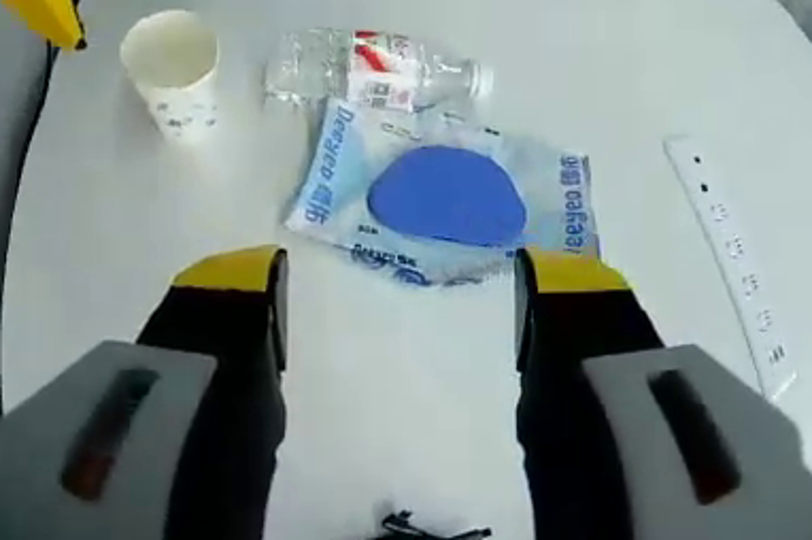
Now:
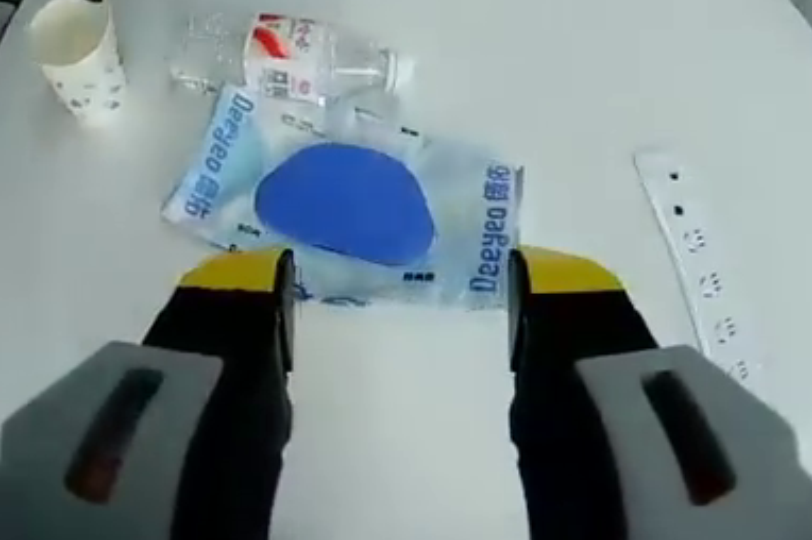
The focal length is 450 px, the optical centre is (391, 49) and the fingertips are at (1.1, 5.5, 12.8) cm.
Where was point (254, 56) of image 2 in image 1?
[358, 70]
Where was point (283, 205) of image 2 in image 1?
[394, 204]
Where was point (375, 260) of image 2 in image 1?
[482, 243]
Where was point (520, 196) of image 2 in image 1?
[589, 180]
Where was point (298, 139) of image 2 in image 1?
[399, 144]
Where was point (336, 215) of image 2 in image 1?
[443, 209]
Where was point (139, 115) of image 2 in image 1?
[236, 131]
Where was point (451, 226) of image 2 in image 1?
[539, 209]
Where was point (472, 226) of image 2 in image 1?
[556, 207]
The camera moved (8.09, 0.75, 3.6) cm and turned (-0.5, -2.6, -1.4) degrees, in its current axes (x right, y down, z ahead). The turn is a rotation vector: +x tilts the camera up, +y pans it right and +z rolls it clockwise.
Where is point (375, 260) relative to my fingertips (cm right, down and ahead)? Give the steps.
Same point in image 1: (482, 243)
Lens distortion: too large to triangulate
Depth by eye ≈ 24.3 cm
Right of the camera ≈ -0.9 cm
Down from the camera ≈ 12.4 cm
Offset = (right, down, depth) - fingertips = (-0.9, 12.4, 24.3) - (1.1, 5.5, 12.8) = (-2.0, 6.9, 11.5) cm
Between the fingers? no
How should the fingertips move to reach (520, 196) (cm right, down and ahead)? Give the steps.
Same point in image 1: (589, 180)
Lens distortion: too large to triangulate
Depth by eye ≈ 26.8 cm
Right of the camera ≈ 8.3 cm
Down from the camera ≈ 9.4 cm
Offset = (right, down, depth) - fingertips = (8.3, 9.4, 26.8) - (1.1, 5.5, 12.8) = (7.2, 3.9, 14.0) cm
Between the fingers? no
